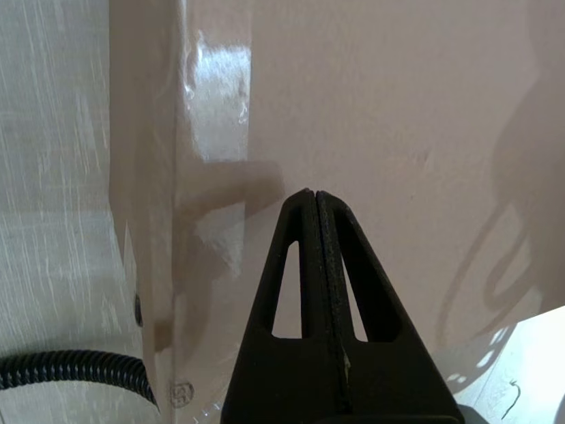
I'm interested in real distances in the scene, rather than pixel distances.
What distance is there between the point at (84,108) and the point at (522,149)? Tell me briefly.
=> Estimated: 26 cm.
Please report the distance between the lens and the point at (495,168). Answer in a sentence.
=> It's 23 cm away.
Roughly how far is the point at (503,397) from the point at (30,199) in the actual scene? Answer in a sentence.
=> They're about 63 cm apart.
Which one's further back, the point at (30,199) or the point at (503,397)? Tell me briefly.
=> the point at (503,397)
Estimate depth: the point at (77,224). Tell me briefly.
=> Approximately 31 cm.
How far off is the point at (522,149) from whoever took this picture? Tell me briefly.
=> Close to 24 cm.
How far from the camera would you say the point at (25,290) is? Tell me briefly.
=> Estimated at 32 cm.
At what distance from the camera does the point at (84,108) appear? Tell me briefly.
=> Somewhere near 28 cm.
